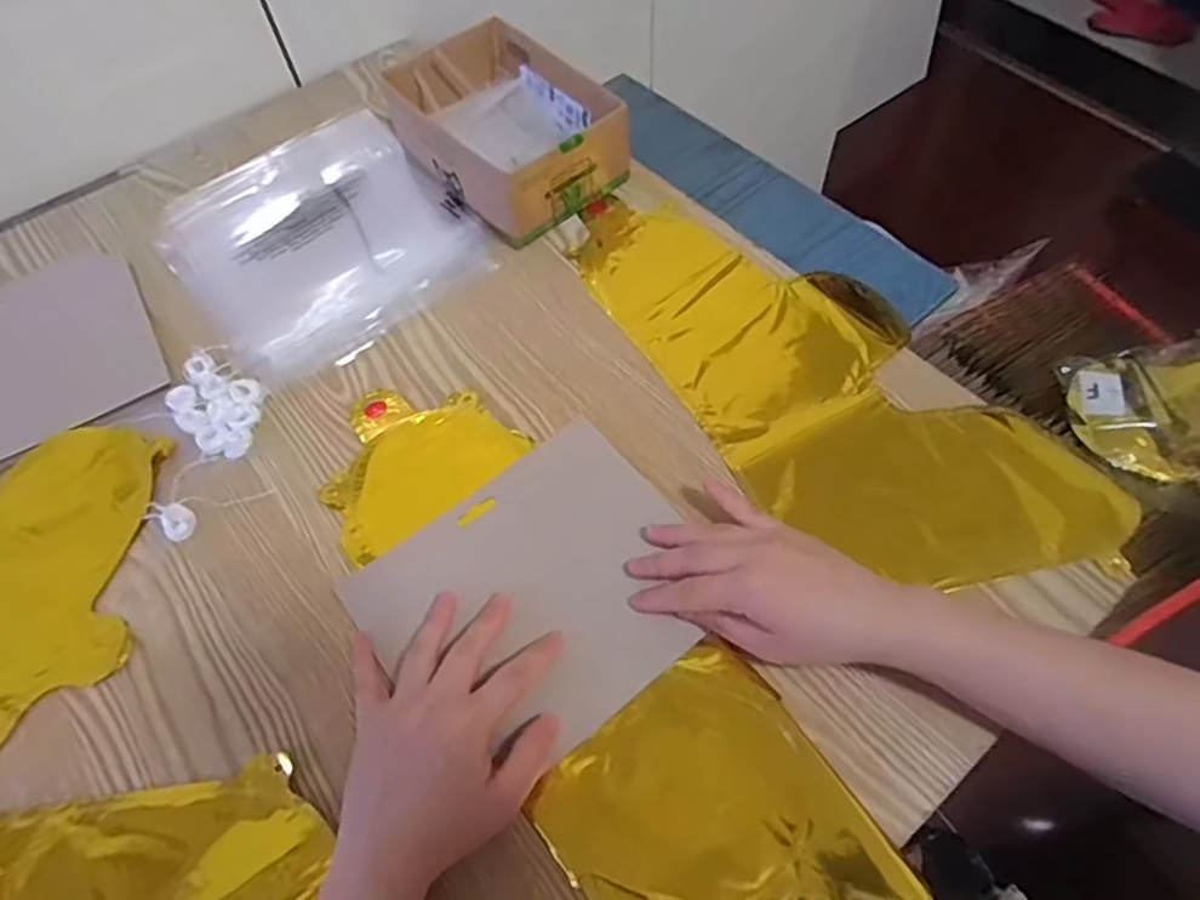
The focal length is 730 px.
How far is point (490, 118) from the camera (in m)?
0.57
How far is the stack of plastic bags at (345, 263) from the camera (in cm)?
60.9
